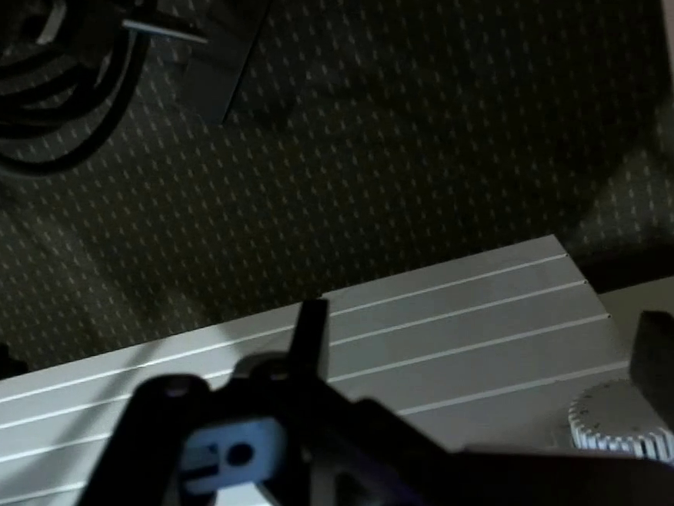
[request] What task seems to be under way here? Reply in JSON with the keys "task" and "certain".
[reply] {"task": "possibly reaching for the round ribbed knob to turn it", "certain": false}
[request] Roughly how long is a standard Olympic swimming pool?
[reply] 50 metres
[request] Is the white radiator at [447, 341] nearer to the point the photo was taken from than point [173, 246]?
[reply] yes
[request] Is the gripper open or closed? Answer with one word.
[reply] Open
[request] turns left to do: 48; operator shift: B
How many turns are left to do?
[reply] There are 48 turns left to do.
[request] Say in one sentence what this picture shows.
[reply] A black gripper is held over a pale grooved panel with a ribbed round knob at the lower right, with a dark speckled carpet and black cables behind it.
